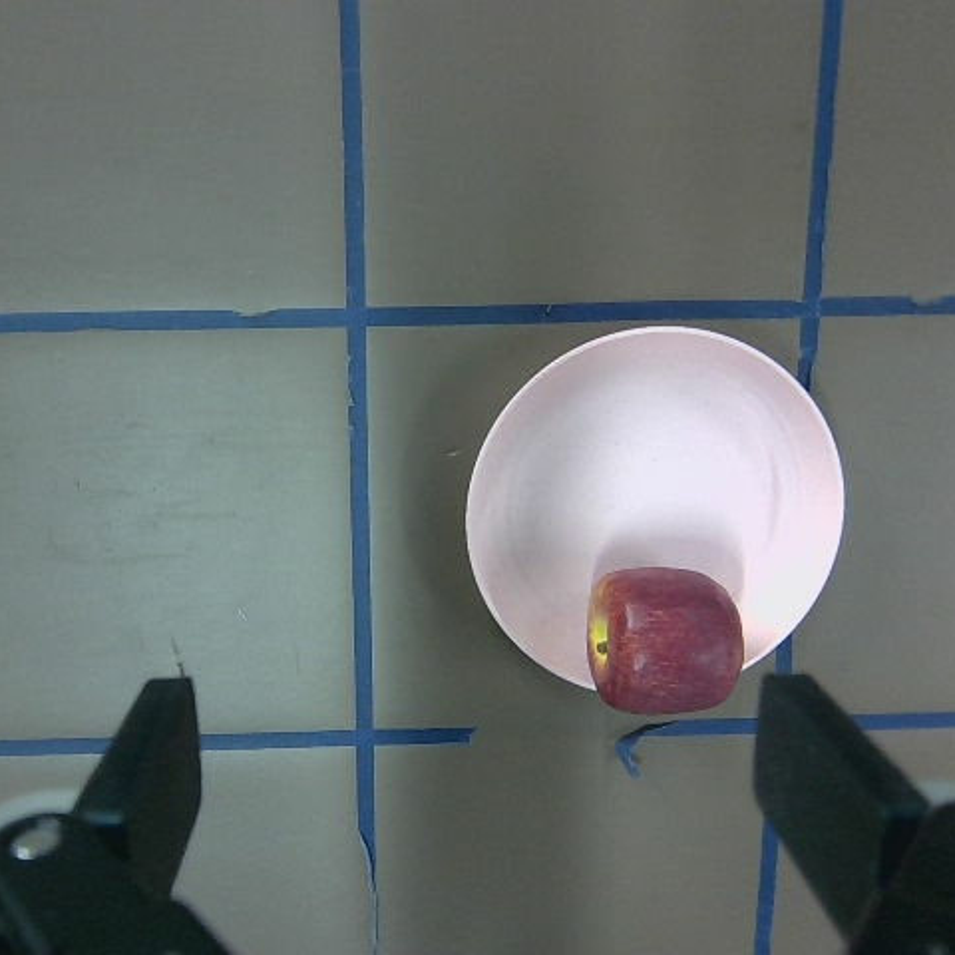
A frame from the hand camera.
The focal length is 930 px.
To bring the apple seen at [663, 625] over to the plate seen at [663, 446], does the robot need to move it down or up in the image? up
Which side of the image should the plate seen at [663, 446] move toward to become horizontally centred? left
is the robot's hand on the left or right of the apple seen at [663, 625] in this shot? left
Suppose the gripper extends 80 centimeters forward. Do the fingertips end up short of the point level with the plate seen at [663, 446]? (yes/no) No.
